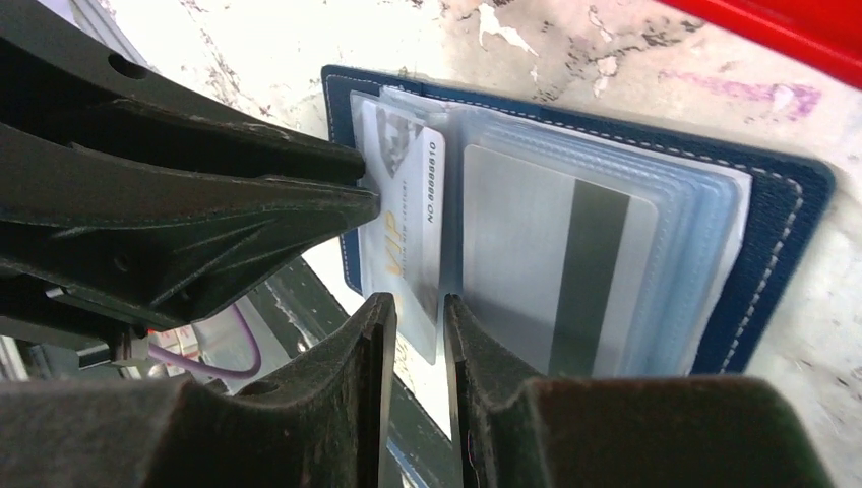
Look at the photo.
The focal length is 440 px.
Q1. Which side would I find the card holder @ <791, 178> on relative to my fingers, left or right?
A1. Right.

